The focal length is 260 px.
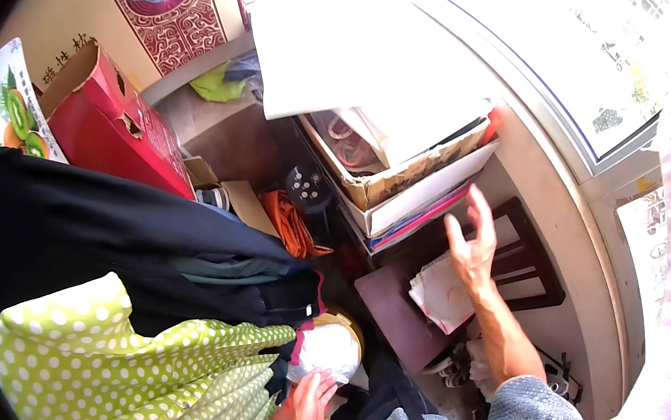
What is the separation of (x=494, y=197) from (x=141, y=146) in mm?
769

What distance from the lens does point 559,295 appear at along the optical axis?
1.627 ft

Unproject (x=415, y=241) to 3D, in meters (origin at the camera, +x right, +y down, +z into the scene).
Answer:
(0.372, 0.147, 1.138)

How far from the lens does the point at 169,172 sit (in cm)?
38.4

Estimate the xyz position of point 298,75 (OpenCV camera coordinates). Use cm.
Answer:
(-6.0, -20.7, 35.2)

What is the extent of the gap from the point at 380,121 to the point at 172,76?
1.860 feet

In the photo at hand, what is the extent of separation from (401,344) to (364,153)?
75.5cm

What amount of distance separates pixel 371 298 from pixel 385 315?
0.08 metres

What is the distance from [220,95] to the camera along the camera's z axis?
575mm

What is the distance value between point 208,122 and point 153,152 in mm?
292

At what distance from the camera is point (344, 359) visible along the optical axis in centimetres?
78.0

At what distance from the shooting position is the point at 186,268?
0.24 meters

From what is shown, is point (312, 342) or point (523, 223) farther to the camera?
point (312, 342)

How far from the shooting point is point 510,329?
0.32 m

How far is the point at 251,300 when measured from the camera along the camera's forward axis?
15.87 inches

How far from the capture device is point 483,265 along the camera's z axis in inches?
14.19

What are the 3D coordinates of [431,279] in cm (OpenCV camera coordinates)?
(33.5, 24.3, 82.8)

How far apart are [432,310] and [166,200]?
864mm

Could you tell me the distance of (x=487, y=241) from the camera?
14.28 inches
